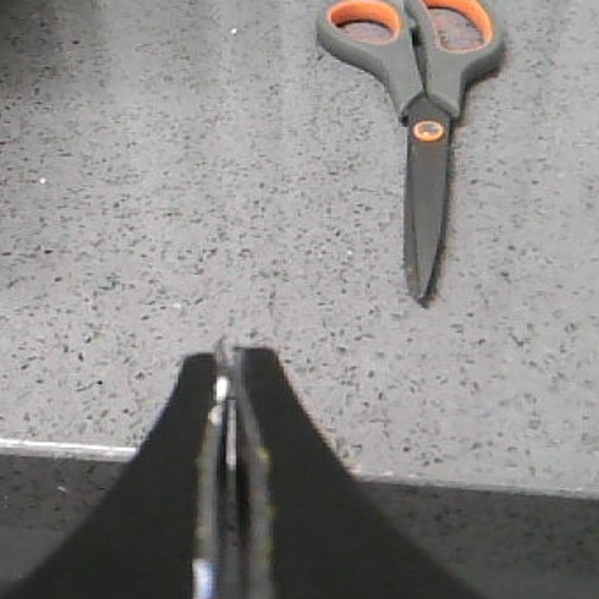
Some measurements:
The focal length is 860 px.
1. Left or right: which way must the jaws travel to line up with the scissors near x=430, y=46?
right
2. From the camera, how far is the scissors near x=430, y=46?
36.7 centimeters
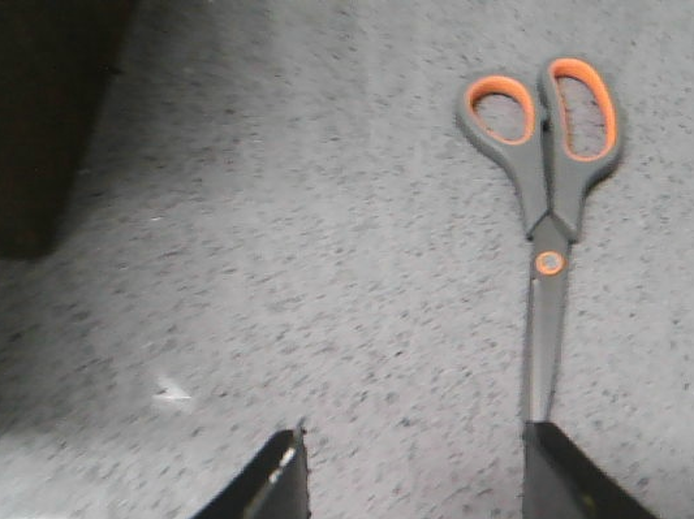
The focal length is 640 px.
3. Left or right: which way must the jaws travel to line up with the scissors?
right
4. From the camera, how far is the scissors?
29.4 centimeters
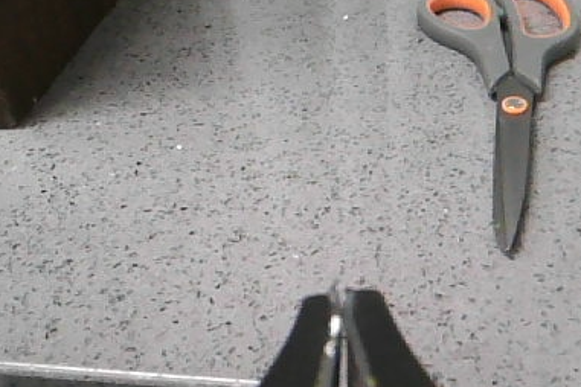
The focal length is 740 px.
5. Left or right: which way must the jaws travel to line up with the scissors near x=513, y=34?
right
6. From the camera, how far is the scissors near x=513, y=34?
36.5 centimeters
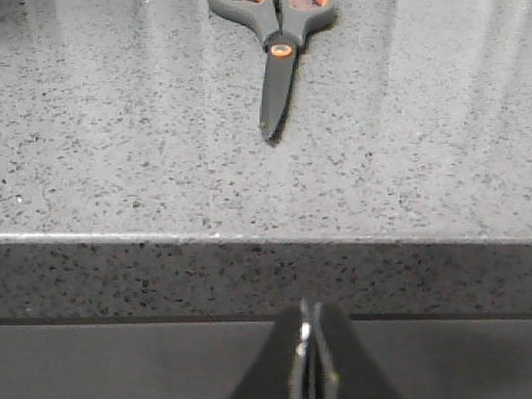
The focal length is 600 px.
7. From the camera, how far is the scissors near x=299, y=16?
35.7 centimeters
